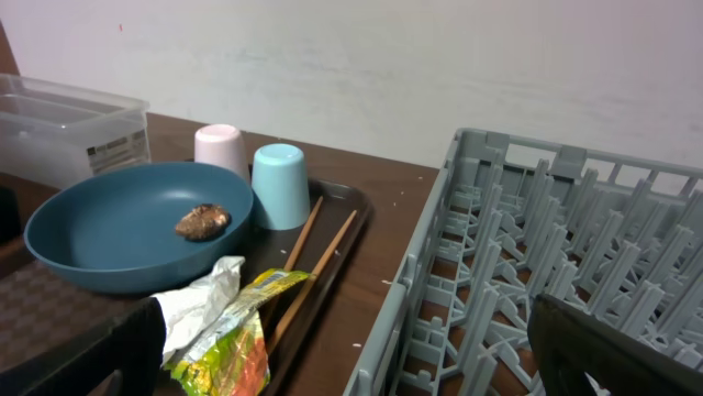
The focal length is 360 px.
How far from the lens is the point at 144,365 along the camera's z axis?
0.269 feet

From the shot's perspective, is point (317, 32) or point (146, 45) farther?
point (146, 45)

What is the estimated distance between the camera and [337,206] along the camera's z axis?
47.1 cm

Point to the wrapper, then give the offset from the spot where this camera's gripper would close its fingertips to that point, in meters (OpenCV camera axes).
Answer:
(244, 338), offset (-0.073, 0.064, 0.154)

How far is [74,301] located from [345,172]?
0.38m

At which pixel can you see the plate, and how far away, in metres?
[110, 238], 0.377 metres

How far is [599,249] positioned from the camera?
35.6cm

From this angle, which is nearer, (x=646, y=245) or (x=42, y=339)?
(x=42, y=339)

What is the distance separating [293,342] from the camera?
0.947 ft

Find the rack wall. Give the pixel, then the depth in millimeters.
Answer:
(441,274), 368 millimeters

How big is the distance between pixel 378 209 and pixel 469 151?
0.15 meters

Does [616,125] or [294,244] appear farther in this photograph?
[616,125]

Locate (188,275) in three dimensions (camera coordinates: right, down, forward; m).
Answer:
(-0.140, 0.069, 0.311)

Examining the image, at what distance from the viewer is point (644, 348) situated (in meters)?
0.07

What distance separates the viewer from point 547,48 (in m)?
0.49

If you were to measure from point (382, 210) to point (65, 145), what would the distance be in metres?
0.40

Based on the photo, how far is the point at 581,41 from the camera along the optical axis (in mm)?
477

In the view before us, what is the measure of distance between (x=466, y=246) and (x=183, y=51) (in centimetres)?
61.5

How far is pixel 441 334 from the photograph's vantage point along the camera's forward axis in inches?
11.21

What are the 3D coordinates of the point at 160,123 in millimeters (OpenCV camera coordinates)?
(-376, -146, 712)
